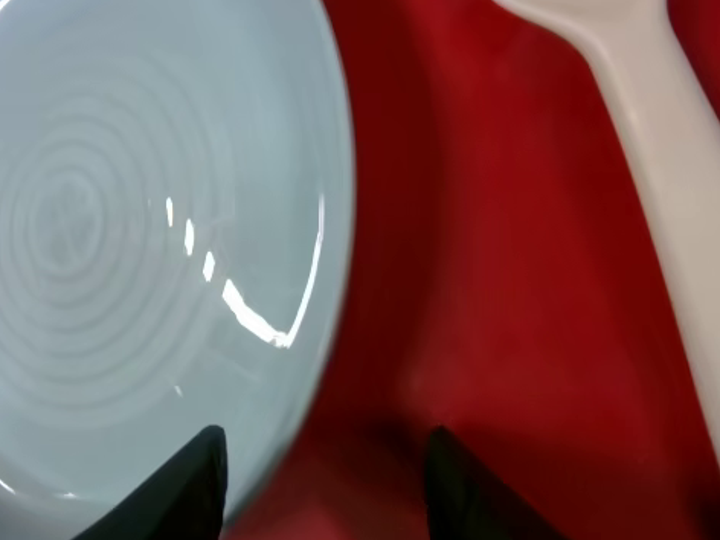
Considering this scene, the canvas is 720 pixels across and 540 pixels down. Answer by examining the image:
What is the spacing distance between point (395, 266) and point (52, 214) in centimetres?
9.4

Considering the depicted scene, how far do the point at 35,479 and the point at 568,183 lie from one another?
15.0 cm

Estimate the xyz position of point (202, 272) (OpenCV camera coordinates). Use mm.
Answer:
(-36, 1, 110)

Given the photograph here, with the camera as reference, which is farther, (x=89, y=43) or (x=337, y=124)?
(x=89, y=43)

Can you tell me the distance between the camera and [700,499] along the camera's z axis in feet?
0.276

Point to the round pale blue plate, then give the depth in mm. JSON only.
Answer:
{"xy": [73, 257], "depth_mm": 124}

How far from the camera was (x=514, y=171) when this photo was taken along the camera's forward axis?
9.6cm

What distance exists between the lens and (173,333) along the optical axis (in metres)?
0.113

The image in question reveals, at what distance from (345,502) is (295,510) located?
12 millimetres

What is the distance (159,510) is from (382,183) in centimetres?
7.2

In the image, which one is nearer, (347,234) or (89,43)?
(347,234)

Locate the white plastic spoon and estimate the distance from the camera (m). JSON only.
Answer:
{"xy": [670, 225], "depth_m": 0.081}

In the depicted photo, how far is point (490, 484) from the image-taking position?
0.232 ft

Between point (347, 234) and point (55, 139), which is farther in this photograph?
point (55, 139)

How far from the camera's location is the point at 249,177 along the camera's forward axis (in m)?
0.104

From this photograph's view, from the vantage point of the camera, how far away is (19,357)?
132 mm

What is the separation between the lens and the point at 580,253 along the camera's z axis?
92 mm

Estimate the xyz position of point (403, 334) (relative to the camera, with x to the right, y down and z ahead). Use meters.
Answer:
(0.009, 0.013, 0.102)

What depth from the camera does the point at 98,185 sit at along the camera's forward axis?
0.398ft
